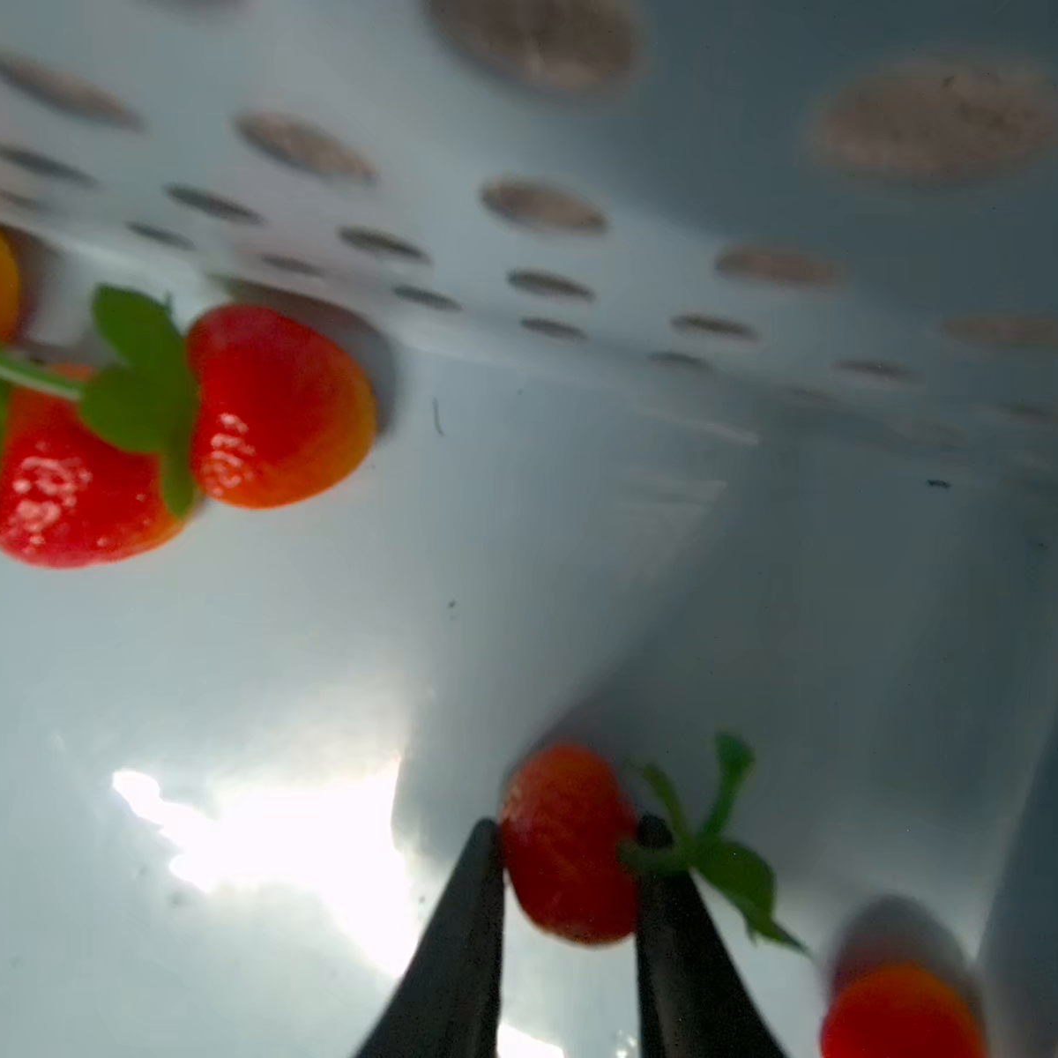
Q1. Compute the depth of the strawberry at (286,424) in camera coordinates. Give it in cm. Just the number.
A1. 7.4

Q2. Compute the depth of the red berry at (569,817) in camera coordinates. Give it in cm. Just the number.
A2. 8.3

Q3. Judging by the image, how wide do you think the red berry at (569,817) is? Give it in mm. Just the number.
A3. 17

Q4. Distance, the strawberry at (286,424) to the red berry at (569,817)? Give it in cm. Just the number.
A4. 6.2

